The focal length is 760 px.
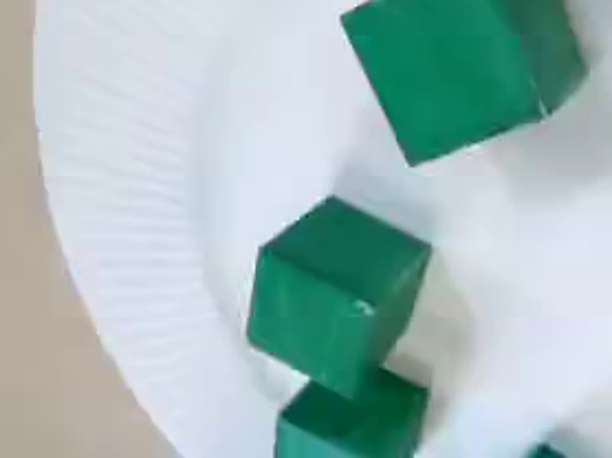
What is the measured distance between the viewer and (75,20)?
0.141 metres

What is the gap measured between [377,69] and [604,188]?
1.58 inches

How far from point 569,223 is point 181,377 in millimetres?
94

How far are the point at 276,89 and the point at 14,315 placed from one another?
3.92 inches

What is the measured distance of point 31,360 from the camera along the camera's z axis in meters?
0.197

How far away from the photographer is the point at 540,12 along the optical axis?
0.316 ft

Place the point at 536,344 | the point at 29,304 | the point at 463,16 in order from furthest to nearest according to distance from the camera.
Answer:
the point at 29,304, the point at 536,344, the point at 463,16

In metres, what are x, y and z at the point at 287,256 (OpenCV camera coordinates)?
(-0.003, 0.004, 0.119)

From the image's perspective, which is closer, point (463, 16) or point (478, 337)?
point (463, 16)

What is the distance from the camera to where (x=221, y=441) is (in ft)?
0.568

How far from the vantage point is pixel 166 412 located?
176mm

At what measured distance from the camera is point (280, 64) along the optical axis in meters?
0.129

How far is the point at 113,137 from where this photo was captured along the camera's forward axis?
0.490ft

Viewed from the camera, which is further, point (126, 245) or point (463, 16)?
point (126, 245)

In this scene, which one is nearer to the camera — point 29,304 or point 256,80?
point 256,80

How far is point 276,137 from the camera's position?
135 millimetres

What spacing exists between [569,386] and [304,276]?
5.1 cm

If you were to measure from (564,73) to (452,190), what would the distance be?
3.0 centimetres

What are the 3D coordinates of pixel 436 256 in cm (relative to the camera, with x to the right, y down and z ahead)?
(2.2, 0.5, 12.9)

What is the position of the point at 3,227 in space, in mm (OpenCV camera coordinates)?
(-67, 0, 180)

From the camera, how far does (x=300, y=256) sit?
4.71 inches

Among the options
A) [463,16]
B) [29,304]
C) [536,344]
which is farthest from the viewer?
[29,304]
